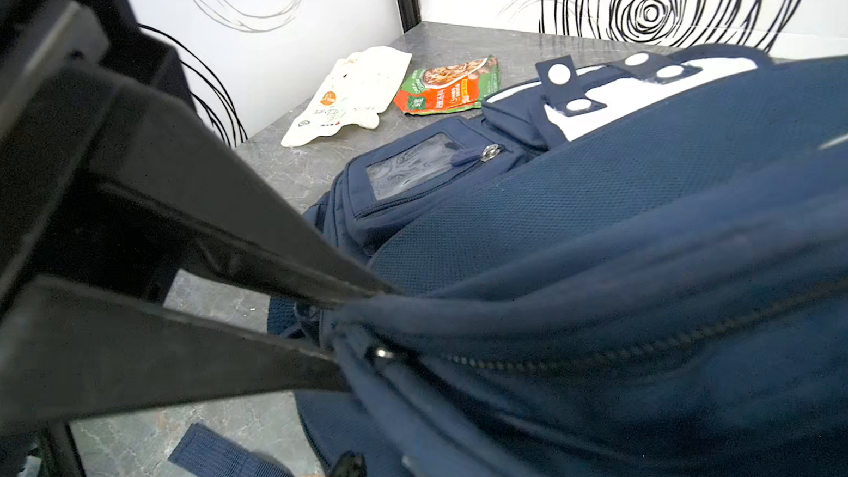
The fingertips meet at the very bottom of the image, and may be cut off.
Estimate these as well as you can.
Need to align with the zip near <400, 201>: what's my horizontal and vertical correction?
=> Left by 1.6 centimetres, then up by 0.4 centimetres
